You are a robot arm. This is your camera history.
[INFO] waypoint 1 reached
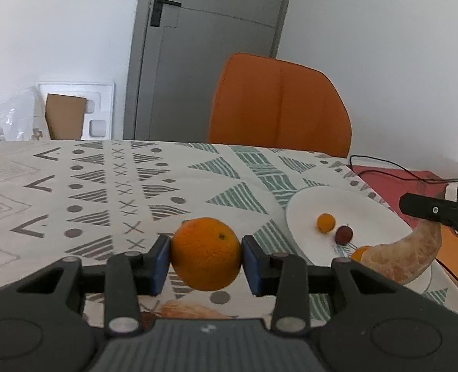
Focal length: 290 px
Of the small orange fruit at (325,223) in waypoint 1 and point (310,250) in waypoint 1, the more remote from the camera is the small orange fruit at (325,223) in waypoint 1.
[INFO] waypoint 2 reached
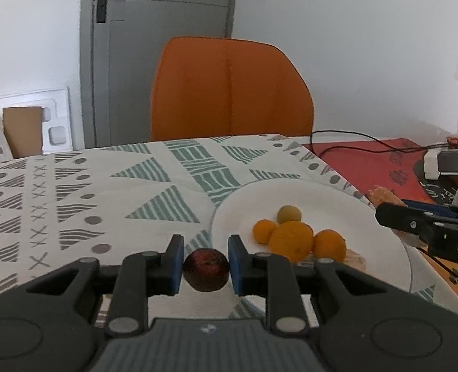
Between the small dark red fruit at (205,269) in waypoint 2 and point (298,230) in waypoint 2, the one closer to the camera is the small dark red fruit at (205,269) in waypoint 2.
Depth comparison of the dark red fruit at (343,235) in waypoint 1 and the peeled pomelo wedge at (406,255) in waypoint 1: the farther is the dark red fruit.
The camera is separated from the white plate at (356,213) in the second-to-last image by 14.8 in.
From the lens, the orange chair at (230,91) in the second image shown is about 29.1 in away.
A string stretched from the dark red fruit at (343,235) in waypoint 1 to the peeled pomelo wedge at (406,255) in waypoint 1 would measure 5.0 in.
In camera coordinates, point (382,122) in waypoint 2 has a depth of 32.7 in.
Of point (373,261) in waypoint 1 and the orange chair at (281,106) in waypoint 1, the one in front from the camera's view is point (373,261) in waypoint 1.
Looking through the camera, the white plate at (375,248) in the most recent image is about 10.9 in away.
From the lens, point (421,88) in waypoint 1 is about 31.1 in away.
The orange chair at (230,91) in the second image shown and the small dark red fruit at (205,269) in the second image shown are 26.8 in apart.
